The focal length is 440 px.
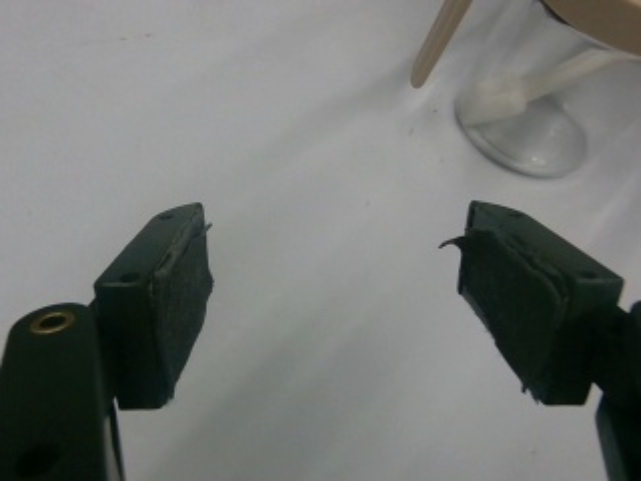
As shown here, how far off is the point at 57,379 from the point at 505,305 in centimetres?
7.9

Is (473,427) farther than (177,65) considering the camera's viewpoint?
No

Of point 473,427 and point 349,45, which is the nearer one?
point 473,427

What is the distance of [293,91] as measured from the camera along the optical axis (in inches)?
9.29

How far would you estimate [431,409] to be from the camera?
168 millimetres

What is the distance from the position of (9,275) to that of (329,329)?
12.9 cm

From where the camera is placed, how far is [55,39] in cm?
22.7

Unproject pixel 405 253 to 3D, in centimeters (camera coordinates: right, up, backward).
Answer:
(3.8, -0.6, -19.9)

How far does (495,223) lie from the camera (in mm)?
95

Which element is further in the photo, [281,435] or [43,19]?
[43,19]

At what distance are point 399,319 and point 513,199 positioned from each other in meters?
0.094

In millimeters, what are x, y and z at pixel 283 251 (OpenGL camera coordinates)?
(-16, -5, -190)

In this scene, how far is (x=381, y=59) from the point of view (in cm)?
26.0

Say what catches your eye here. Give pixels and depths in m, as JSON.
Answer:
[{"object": "jar", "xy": [529, 121], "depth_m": 0.220}]

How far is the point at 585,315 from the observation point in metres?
0.073

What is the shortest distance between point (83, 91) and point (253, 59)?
9.1 cm

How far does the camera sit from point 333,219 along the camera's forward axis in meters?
0.202

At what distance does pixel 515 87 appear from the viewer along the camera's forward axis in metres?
0.213
